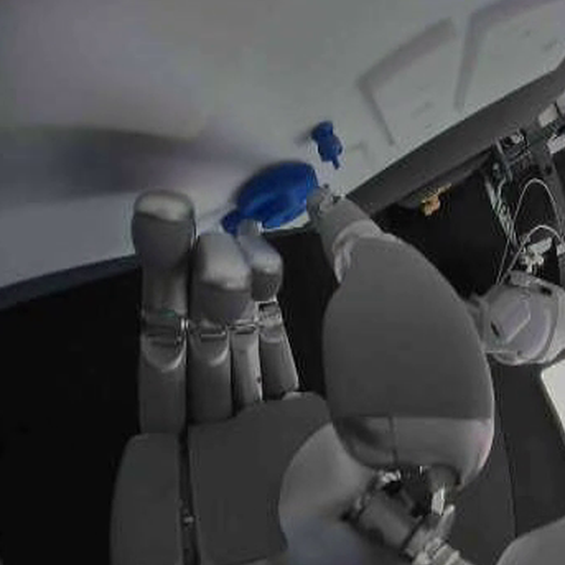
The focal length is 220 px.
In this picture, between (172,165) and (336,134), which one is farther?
(336,134)

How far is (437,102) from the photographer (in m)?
0.120

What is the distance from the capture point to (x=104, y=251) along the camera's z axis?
123mm

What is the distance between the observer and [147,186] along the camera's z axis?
96mm

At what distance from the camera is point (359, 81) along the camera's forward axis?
86 mm

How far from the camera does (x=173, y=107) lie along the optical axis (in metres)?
0.063

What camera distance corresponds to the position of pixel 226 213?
0.171 m

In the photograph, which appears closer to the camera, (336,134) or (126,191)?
(126,191)

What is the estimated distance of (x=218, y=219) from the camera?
0.176 m

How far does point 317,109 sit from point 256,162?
0.044 metres

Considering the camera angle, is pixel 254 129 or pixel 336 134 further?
pixel 336 134

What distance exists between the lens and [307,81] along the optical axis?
7.7 centimetres

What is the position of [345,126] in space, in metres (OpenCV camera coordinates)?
(0.039, -0.079, 0.122)

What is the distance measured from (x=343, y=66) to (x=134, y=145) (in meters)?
0.089

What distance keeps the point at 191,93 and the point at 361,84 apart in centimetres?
8.1

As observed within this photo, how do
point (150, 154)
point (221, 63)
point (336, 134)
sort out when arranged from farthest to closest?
point (336, 134), point (150, 154), point (221, 63)

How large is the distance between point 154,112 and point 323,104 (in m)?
0.079

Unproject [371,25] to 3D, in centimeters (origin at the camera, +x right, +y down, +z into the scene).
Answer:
(3.1, -7.5, 5.4)

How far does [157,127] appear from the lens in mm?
68

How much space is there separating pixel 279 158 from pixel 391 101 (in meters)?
0.078

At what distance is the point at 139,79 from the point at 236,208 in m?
0.125

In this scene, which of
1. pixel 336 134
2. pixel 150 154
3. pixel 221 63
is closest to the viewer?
pixel 221 63

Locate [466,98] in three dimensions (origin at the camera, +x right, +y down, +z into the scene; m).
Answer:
(0.155, -0.125, 0.119)
